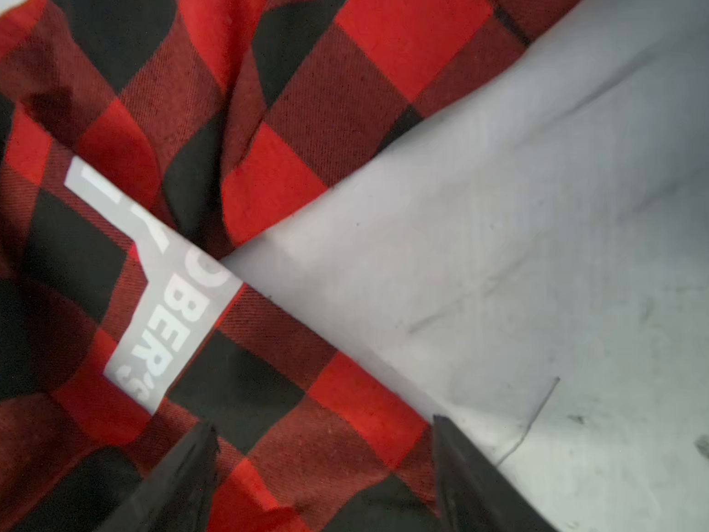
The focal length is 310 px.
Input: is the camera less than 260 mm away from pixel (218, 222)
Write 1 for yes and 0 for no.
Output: 1
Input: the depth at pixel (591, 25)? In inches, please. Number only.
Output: 4.2
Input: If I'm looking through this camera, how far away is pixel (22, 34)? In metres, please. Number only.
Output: 0.103
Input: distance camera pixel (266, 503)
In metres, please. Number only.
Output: 0.115
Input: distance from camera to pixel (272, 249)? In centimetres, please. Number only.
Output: 11.3
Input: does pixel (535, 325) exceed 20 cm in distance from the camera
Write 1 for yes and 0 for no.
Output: 0
